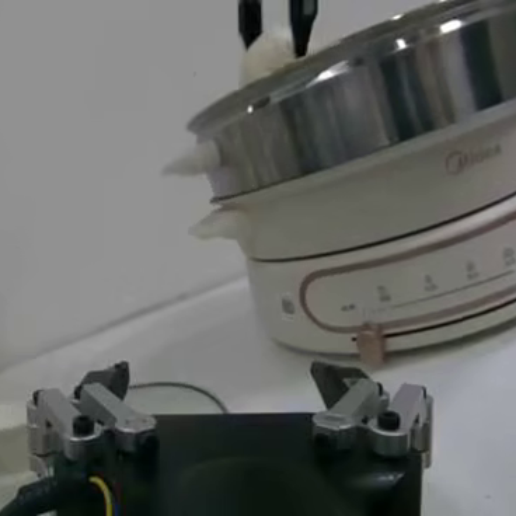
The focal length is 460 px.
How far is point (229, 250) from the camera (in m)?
0.76
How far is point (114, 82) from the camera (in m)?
0.70
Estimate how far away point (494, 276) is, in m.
0.30
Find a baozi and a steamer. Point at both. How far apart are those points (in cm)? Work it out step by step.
Baozi: pixel (265, 58), depth ≈ 38.9 cm
Steamer: pixel (383, 104), depth ≈ 28.2 cm
Difference across the image ≈ 9.5 cm
Depth difference = 38.9 − 28.2 = 10.7 cm
Total distance = √(difference across the image² + depth difference²) = √(9.5² + 10.7²) = 14.3 cm
